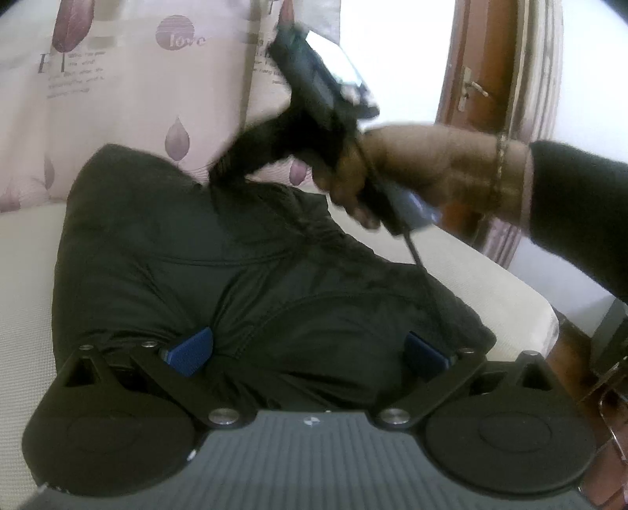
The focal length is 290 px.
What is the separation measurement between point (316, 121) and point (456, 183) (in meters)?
0.108

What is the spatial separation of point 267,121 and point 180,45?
0.433 metres

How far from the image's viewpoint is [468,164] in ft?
0.586

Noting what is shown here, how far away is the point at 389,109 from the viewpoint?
0.768 meters

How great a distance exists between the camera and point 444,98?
2.767ft

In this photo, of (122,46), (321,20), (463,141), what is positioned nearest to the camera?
(463,141)

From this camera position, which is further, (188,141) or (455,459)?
(188,141)

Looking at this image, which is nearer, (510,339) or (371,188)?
(371,188)

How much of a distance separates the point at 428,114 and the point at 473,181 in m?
0.854

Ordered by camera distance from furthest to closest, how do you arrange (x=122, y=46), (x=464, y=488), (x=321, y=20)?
1. (x=321, y=20)
2. (x=122, y=46)
3. (x=464, y=488)

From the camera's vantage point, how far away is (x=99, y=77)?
1.128 ft

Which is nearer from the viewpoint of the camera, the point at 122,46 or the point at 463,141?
the point at 463,141

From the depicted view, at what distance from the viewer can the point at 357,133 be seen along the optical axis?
7.51 inches

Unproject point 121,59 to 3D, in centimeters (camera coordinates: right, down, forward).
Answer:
(-34.2, -36.6, 35.4)

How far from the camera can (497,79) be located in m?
0.889

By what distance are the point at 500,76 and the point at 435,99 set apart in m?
0.472

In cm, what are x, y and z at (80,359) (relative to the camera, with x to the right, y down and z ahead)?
(-7.6, 3.3, 7.1)

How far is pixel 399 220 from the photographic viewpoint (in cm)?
20.8

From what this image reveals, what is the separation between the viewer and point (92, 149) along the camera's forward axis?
418mm

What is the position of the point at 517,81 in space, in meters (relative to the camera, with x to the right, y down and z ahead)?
(0.907, -0.785, 0.859)

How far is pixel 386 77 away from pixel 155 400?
0.885 m

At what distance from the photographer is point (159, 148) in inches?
19.90

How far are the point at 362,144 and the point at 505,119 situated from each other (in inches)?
51.57
